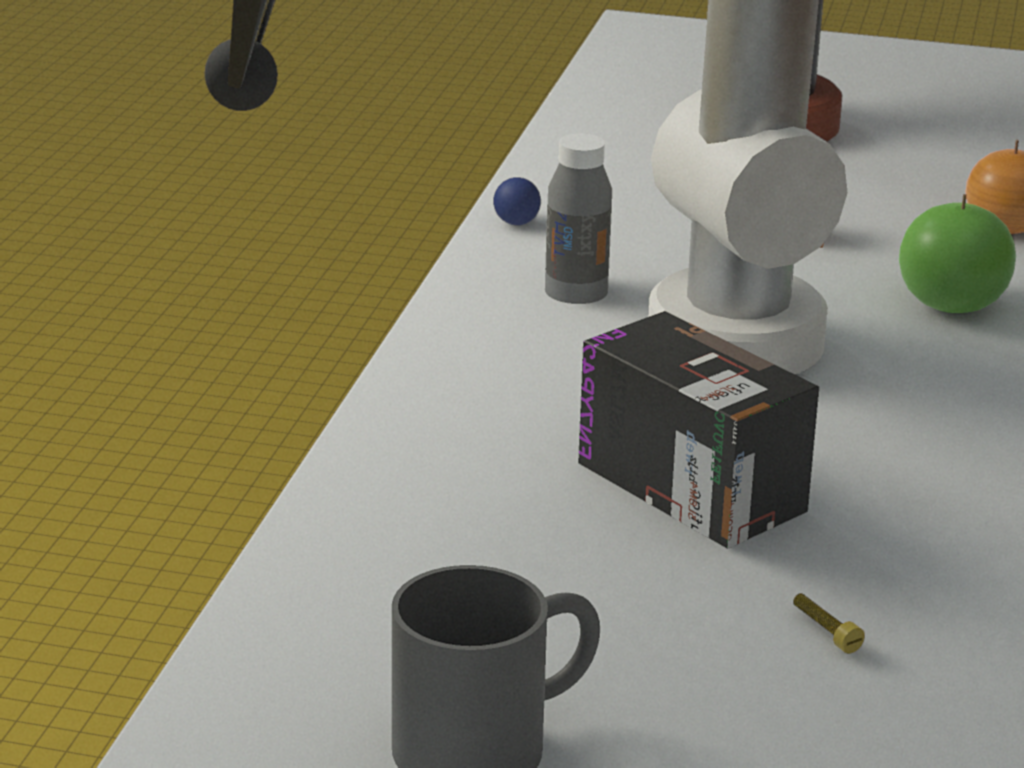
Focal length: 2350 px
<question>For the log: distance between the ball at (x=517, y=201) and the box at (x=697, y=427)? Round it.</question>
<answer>About 0.4 m.</answer>
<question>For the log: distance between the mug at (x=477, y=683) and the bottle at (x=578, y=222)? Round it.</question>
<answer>About 0.5 m.</answer>
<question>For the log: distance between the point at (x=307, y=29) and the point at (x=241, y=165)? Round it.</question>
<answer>About 0.6 m.</answer>
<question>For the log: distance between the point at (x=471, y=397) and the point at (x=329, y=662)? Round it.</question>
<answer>About 0.3 m.</answer>
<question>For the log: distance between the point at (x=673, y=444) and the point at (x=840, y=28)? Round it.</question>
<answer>About 3.1 m.</answer>
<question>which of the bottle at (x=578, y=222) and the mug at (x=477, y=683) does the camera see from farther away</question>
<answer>The bottle.</answer>
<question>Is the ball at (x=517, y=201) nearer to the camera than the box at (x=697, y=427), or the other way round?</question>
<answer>The box.</answer>
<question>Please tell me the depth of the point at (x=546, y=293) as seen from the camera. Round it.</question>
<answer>About 1.6 m.</answer>
